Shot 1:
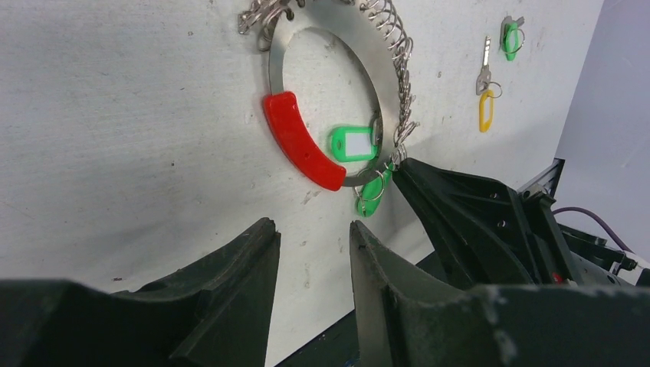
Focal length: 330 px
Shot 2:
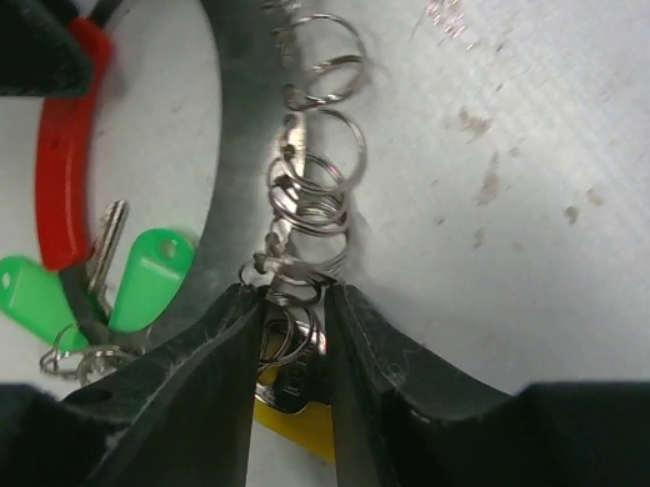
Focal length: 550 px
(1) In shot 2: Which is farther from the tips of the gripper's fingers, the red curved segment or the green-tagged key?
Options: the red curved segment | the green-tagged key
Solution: the red curved segment
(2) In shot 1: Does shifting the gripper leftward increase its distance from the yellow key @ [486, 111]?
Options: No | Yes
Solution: Yes
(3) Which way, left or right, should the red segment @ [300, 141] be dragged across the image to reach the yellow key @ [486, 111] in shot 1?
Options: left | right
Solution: right
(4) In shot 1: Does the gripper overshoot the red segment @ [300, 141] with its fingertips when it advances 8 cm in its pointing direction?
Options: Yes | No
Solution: Yes
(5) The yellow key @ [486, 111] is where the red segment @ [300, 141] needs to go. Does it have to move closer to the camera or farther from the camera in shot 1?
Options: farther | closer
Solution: farther
